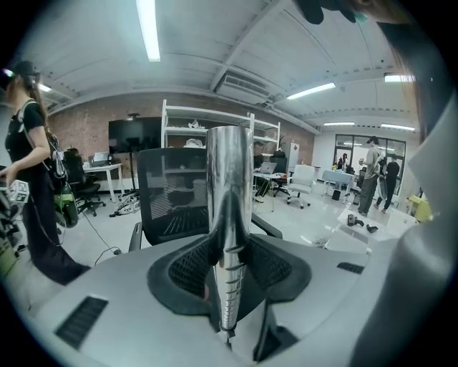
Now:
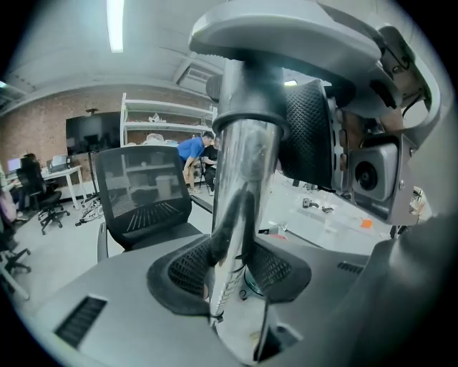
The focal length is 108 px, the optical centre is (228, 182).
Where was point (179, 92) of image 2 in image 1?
[217, 100]
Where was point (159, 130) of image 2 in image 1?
[198, 135]
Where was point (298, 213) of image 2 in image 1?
[341, 232]
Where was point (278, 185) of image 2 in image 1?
[316, 197]
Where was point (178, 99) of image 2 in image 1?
[216, 107]
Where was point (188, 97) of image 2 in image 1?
[225, 105]
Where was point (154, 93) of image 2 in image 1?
[192, 101]
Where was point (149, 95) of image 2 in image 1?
[188, 103]
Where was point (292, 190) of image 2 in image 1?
[332, 204]
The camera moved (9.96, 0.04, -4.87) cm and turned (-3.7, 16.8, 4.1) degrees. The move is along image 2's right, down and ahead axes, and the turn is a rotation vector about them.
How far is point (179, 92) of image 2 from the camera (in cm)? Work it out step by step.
Match in image 1: (217, 100)
Lens distortion: too large to triangulate
Depth by eye ≈ 234.9 cm
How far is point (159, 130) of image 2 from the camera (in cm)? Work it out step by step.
Match in image 1: (198, 135)
Lens distortion: too large to triangulate
Depth by eye ≈ 231.1 cm
